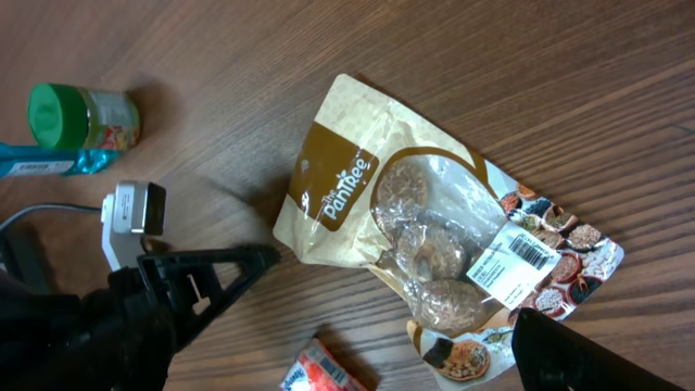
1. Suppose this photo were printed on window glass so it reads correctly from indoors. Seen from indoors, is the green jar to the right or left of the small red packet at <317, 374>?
left
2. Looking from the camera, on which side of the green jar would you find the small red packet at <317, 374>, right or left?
right
